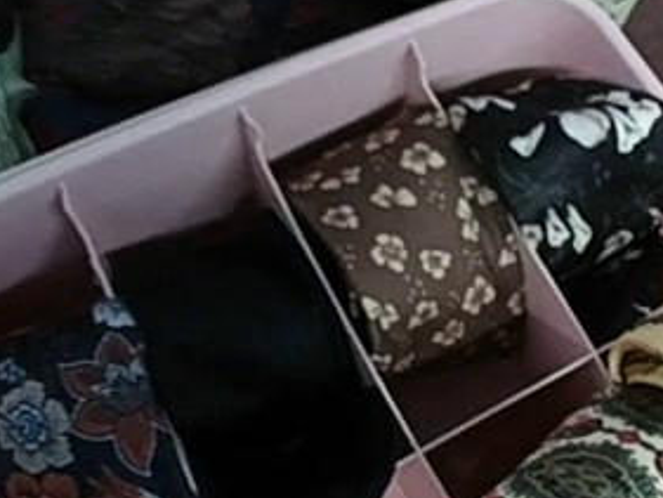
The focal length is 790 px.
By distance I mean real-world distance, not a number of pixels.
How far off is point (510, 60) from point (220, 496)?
175 mm

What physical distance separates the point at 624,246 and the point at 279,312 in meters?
0.12

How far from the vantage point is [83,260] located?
26.0 centimetres

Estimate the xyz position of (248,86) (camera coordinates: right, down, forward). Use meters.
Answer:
(-0.025, -0.049, 0.237)

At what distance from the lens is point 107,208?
24.5cm

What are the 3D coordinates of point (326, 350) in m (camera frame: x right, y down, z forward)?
(-0.001, 0.029, 0.229)

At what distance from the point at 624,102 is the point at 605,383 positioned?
0.09 meters

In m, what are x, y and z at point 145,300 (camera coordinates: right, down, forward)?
(-0.056, 0.016, 0.233)

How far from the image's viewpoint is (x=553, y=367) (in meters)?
0.25

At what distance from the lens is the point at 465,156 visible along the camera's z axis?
0.24m

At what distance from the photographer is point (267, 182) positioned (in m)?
0.25

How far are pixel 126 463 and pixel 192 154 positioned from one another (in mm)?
97

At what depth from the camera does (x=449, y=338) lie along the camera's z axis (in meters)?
0.24

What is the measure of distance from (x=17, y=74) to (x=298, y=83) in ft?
0.50

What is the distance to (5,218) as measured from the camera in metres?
0.23

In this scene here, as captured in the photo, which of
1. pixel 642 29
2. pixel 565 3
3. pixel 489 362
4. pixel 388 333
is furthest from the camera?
pixel 642 29

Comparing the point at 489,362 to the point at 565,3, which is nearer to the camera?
the point at 565,3

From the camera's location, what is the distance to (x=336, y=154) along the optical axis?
0.26 m

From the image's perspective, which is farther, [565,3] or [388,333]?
[565,3]

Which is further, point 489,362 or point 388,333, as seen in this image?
point 489,362

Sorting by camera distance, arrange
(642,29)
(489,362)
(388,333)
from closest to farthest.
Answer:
(388,333) < (489,362) < (642,29)

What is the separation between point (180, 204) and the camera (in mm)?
259

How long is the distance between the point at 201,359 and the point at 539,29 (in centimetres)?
15.8
